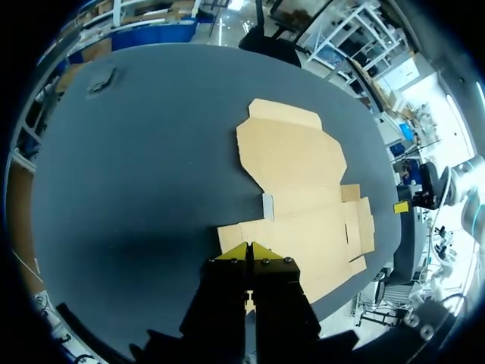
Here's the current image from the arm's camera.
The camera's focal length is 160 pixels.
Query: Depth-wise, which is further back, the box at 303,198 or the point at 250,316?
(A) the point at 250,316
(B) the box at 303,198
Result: B
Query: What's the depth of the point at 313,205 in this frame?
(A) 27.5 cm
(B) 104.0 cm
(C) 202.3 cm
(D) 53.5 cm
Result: A
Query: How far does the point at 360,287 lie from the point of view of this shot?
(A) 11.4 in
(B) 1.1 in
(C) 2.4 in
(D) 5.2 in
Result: A
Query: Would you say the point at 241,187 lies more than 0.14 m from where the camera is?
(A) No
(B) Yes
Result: B
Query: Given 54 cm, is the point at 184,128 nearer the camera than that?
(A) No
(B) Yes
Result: B
